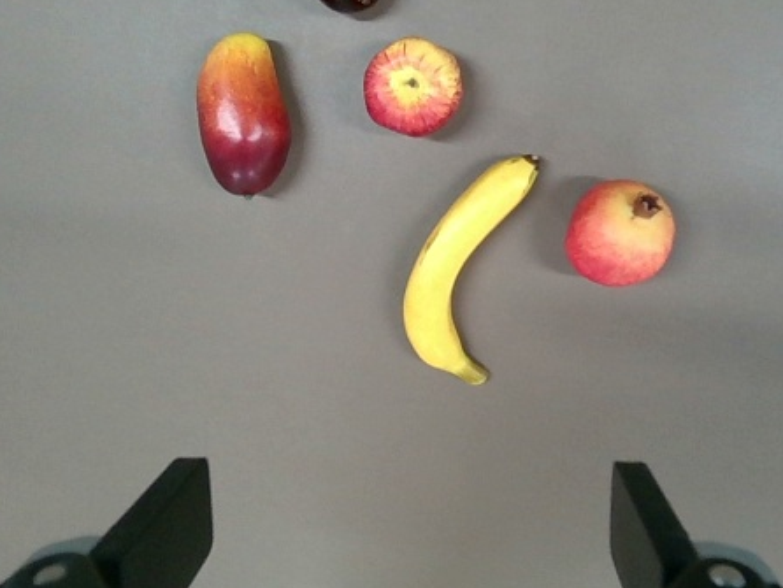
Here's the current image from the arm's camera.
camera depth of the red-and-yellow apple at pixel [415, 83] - 47.3 cm.
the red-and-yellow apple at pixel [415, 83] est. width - 6.9 cm.
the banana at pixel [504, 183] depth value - 50.9 cm.
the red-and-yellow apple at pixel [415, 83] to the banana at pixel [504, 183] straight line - 10.0 cm.
